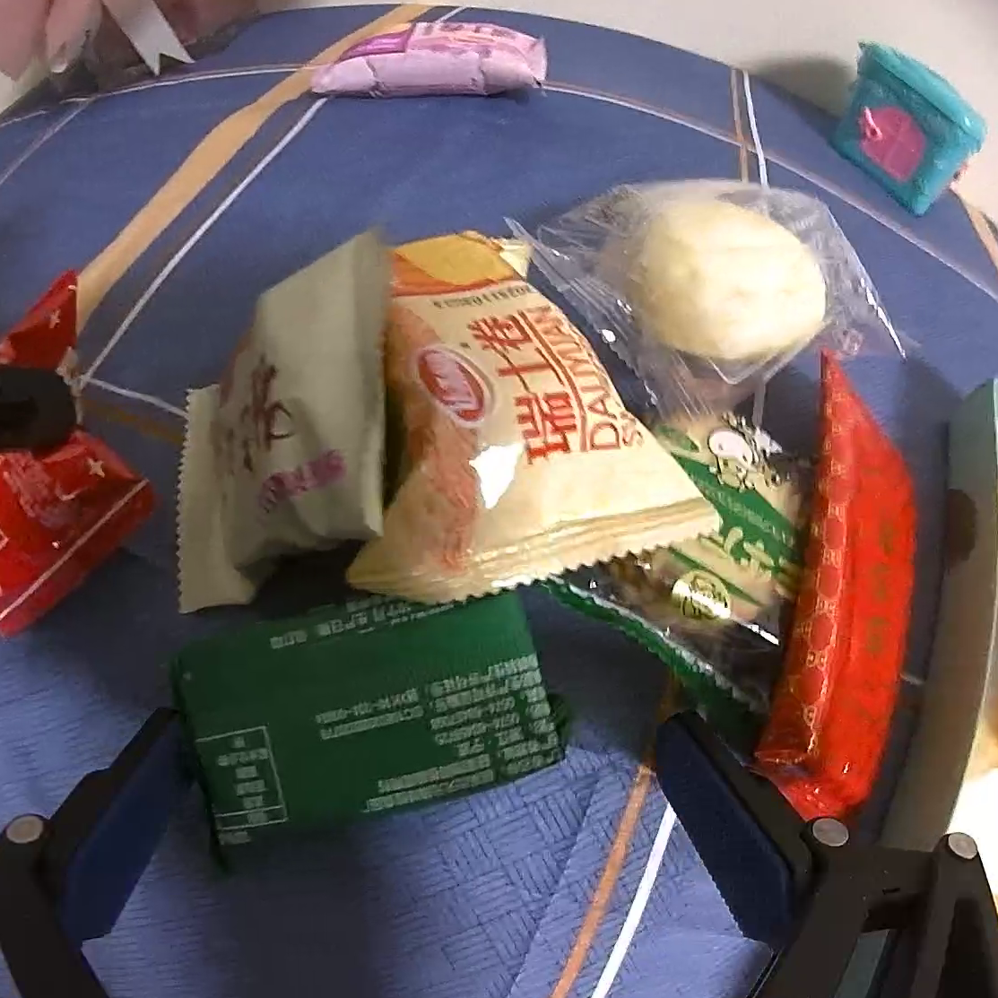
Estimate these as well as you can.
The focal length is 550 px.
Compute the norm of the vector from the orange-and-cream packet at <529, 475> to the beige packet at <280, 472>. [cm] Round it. 4
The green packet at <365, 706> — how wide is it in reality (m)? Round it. 0.04
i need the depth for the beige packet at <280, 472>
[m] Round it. 0.09
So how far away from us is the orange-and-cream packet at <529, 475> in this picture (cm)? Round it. 9
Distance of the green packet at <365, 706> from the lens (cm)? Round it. 9
